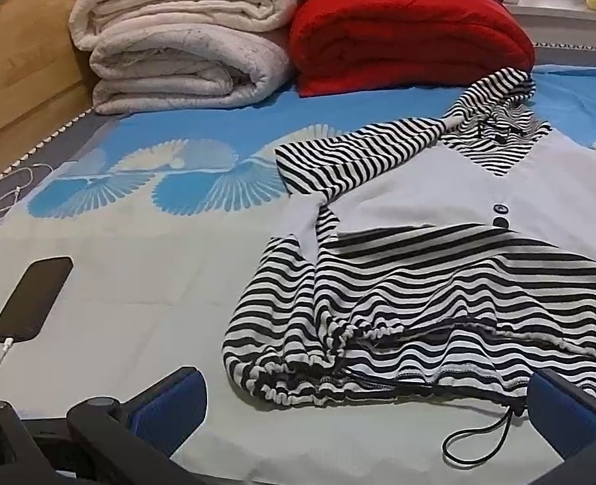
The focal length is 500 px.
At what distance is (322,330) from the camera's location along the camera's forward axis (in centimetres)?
44.9

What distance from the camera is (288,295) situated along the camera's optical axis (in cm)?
50.2

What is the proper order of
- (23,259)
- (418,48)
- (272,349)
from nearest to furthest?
(272,349) → (23,259) → (418,48)

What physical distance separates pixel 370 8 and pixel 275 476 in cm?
98.8

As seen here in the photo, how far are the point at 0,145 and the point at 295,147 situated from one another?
2.432 feet

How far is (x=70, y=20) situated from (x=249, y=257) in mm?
1048

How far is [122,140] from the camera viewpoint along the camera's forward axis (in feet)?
3.54

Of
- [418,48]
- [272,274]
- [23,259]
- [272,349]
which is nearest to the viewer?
[272,349]

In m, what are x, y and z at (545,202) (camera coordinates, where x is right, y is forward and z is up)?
(0.333, 0.609, 0.055)

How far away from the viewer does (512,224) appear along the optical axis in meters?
0.58

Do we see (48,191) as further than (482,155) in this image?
Yes

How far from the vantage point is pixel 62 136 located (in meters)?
1.17

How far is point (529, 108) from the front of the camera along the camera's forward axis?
95.4 cm

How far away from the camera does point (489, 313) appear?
44.4cm

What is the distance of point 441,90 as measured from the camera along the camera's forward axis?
1.09 meters

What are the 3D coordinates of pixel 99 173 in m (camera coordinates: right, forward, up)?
(-0.409, 0.950, 0.140)

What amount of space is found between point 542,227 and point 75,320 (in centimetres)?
58.7

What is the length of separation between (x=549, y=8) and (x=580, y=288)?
4.374 feet

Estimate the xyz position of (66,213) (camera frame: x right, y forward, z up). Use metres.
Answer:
(-0.414, 0.811, 0.051)

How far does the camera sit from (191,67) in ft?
3.85

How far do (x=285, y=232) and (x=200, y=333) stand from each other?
189mm

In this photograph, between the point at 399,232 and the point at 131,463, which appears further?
the point at 399,232

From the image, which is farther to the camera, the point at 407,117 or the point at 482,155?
the point at 407,117
